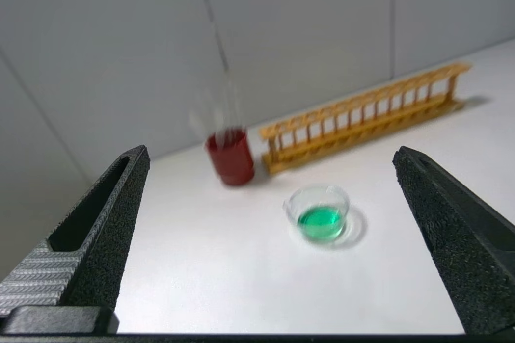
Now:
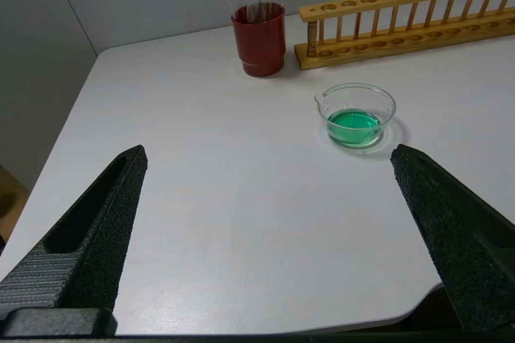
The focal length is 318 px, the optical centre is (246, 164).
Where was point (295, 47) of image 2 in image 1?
[262, 157]
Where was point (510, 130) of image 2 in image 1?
hidden
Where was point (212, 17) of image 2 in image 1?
[188, 137]
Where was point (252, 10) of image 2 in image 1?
[220, 138]
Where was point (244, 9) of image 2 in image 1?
[213, 138]
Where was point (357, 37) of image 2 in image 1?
[310, 142]
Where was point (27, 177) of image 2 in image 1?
hidden
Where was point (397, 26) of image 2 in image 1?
[340, 129]
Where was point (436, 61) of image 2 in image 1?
[377, 151]
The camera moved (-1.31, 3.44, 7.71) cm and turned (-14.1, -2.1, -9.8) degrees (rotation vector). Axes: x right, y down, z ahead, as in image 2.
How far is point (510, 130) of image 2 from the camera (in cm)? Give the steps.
Match in image 1: hidden, so can't triangulate
Depth ≈ 35.8 cm
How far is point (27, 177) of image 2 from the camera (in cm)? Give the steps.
Match in image 1: hidden, so can't triangulate
Depth ≈ 97.0 cm
